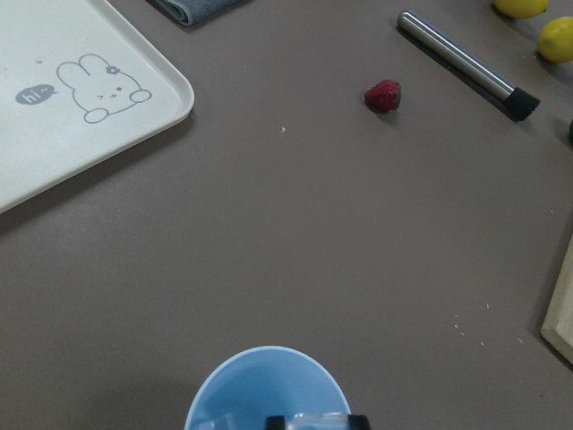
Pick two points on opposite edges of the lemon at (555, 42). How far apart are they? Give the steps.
Real size ≈ 6.0 cm
Edge pixels: (555, 20), (555, 62)
Apparent size = 62 - 20 = 42 px
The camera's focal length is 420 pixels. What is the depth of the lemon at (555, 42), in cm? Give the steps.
Distance from the camera = focal length * real size / apparent size = 420 * 6.0 / 42 = 60.0 cm
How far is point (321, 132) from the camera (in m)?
0.398
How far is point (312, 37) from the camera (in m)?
0.468
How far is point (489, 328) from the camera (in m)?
0.351
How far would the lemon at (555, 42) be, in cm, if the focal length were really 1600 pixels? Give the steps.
Distance from the camera = focal length * real size / apparent size = 1600 * 6.0 / 42 = 228.6 cm
